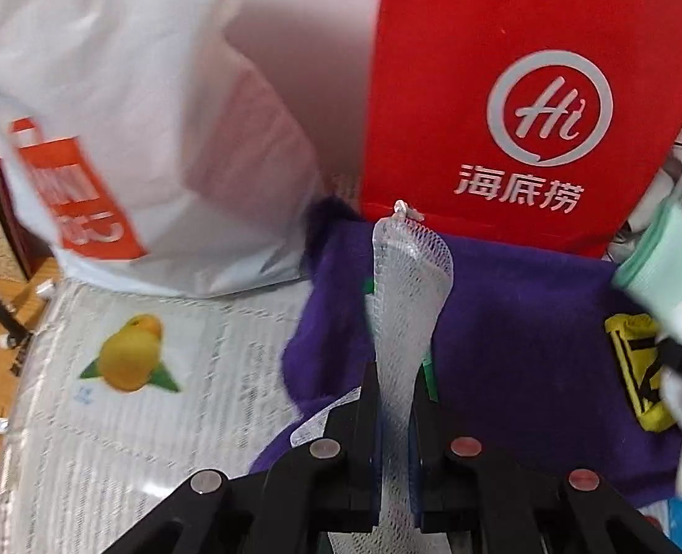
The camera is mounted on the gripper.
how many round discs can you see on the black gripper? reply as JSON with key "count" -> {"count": 4}
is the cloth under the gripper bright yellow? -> No, the cloth is purple.
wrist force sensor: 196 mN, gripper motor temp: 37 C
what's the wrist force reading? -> The wrist force sensor reads 196 mN.
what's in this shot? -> A black gripper is around a white mesh piece over a purple cloth, with a red bag and a white plastic bag behind and a fruit-printed table cover on the left.
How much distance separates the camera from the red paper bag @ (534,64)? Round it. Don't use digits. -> seven inches
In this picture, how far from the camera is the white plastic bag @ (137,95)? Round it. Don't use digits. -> five inches
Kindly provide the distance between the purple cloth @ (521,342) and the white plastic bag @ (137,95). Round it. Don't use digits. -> eleven inches
